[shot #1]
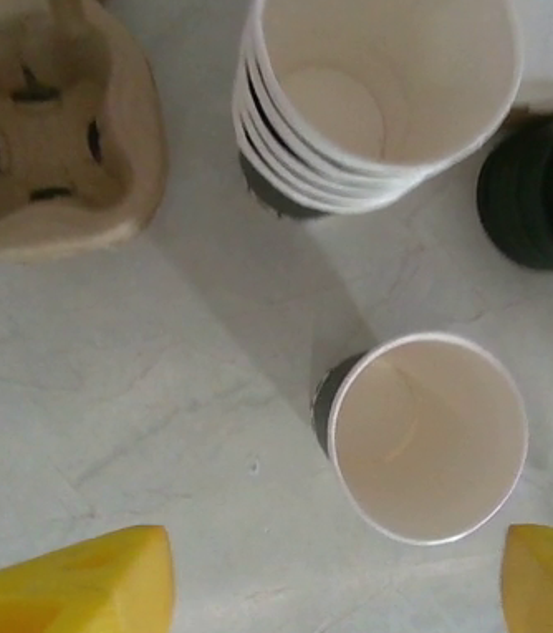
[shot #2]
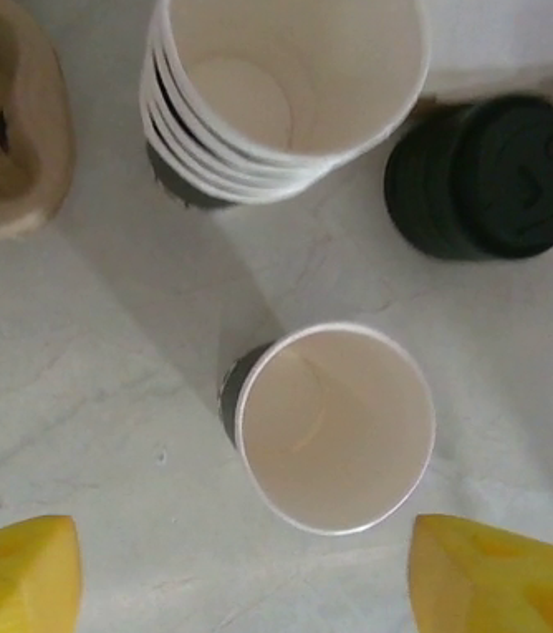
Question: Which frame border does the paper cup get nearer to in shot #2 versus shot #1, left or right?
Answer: left

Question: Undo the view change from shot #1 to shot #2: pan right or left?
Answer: left

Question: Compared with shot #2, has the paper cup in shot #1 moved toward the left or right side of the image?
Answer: right

